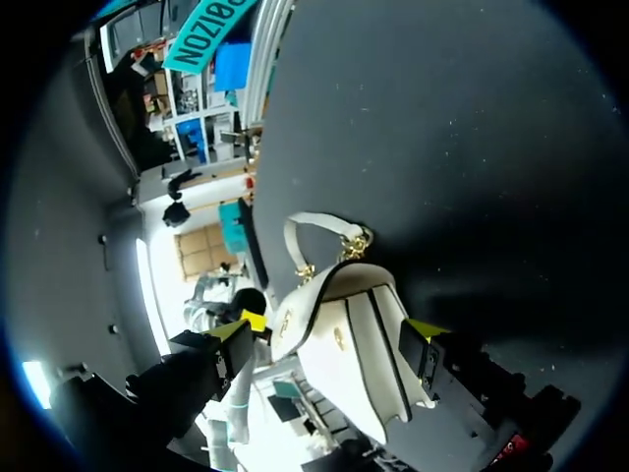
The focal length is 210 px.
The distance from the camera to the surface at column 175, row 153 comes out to 281.2 cm.
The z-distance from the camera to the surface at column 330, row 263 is 23.5 cm.
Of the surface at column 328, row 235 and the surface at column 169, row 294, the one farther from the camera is the surface at column 169, row 294.
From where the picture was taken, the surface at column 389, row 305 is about 12.8 cm away.
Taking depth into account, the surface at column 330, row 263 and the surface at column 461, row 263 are 15.8 cm apart.
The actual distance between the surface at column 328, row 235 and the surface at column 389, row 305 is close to 11.2 cm.
